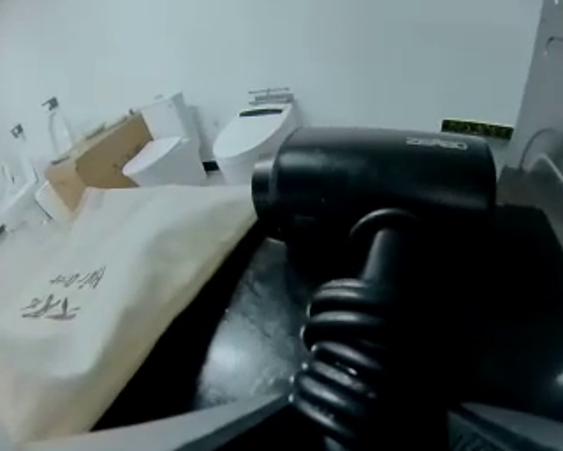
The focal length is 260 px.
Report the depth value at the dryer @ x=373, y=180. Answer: 12.3 centimeters.
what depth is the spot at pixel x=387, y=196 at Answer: The spot at pixel x=387, y=196 sits about 12.1 centimeters away.
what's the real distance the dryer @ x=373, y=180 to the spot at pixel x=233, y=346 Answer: Approximately 11.1 centimeters.
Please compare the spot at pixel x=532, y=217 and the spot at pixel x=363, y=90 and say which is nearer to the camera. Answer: Looks like the spot at pixel x=532, y=217.
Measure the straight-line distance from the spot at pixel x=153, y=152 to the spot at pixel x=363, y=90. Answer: Roughly 148.7 centimeters.
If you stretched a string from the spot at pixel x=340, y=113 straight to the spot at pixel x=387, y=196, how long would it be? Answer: Roughly 178.9 centimeters.
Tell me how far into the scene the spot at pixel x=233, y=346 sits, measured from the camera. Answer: Looks like 13.5 centimeters.
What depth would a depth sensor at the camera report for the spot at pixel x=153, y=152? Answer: Maybe 195.8 centimeters.
